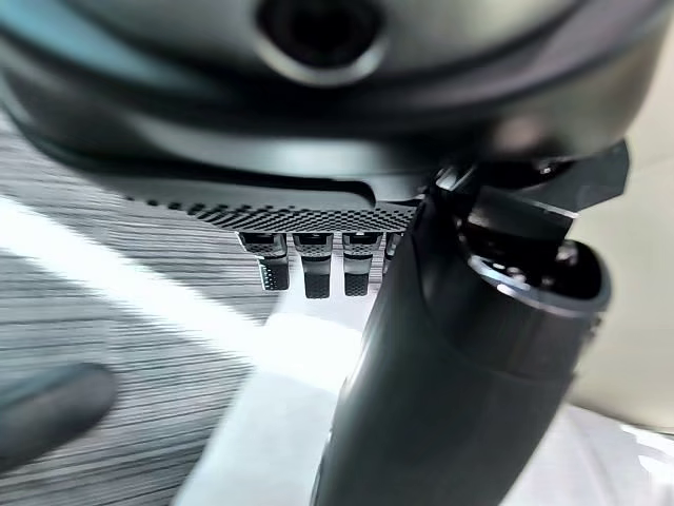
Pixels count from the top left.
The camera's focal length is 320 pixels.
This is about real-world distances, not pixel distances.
The direct distance between the spot at pixel (421, 111) and the spot at pixel (336, 422) works out to 8 cm.
The direct distance between the spot at pixel (470, 173) and the spot at pixel (382, 37) works out to 3 cm.
The spot at pixel (336, 422) appears at a camera distance of 9 cm.
